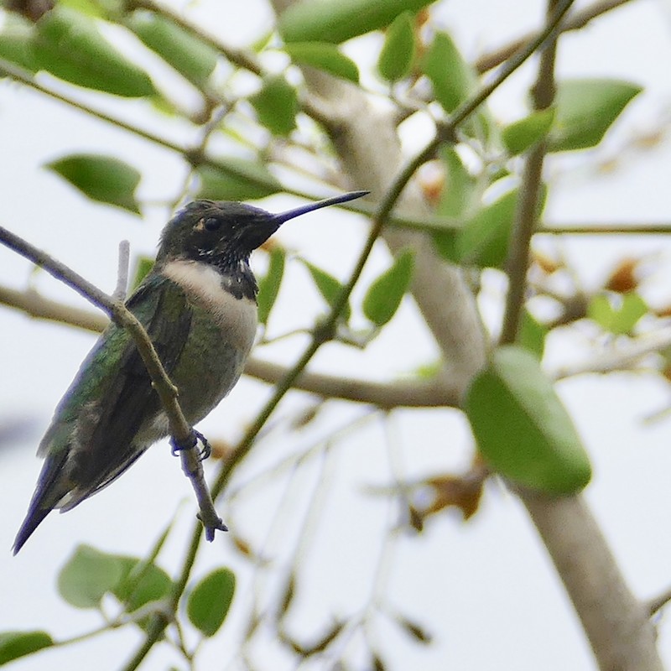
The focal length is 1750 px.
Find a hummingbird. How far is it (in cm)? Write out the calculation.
Location: (183, 342)
Endpoints: (13, 550), (355, 191)
Size in pixels = √((355 − 13)² + (550 − 191)²) = 496 px
Actual size ≈ 8.9 cm
Depth = focal length × actual size / size in pixels = 1750 × 8.9 / 496 = 31.4 cm
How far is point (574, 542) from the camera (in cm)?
27.8
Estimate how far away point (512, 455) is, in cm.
26.4
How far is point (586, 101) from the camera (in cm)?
27.3
